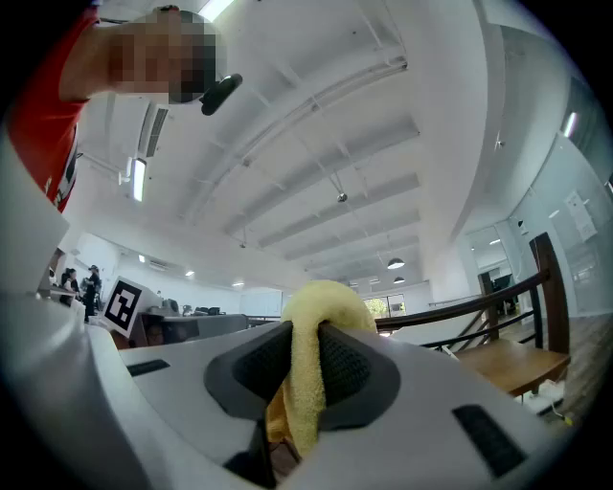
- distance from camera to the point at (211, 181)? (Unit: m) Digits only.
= 2.603
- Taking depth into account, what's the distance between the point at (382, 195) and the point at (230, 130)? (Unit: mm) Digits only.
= 3692
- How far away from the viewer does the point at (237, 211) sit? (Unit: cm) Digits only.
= 382.9
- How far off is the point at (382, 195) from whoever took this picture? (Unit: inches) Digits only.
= 134.5
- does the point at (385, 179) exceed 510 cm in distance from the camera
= No.
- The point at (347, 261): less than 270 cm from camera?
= No.
